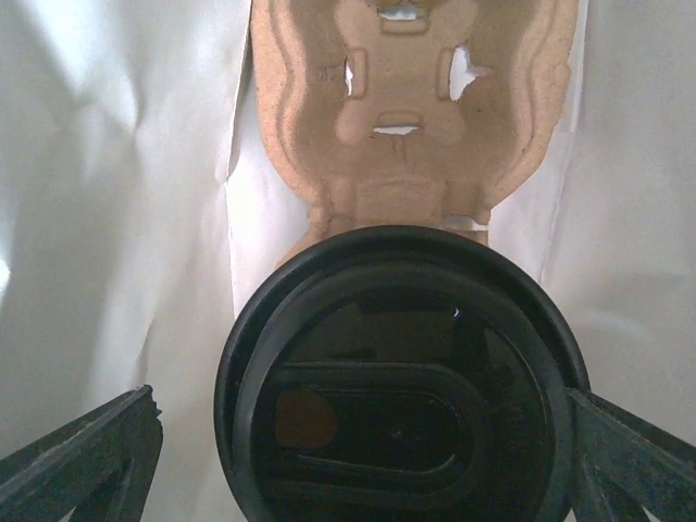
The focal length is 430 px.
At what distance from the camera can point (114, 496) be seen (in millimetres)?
81

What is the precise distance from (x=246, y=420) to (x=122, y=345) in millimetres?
106

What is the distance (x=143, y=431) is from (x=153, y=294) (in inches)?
4.16

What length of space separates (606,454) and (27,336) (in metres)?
0.197

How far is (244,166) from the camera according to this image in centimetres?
18.2

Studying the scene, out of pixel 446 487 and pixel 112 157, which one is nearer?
pixel 446 487

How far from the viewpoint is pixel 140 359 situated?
0.614 feet

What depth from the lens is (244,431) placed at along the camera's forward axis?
0.105 metres

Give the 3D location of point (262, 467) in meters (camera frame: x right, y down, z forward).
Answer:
(-0.020, 0.051, 0.105)

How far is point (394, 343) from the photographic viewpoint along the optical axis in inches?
4.21

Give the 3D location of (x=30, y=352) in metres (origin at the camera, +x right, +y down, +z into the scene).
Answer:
(-0.126, 0.037, 0.170)

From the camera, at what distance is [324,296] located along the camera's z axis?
10.7cm

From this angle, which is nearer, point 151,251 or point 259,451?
point 259,451

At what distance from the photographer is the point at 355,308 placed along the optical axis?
0.106 meters

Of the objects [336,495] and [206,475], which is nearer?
[336,495]

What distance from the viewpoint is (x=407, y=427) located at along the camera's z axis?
10.5 cm
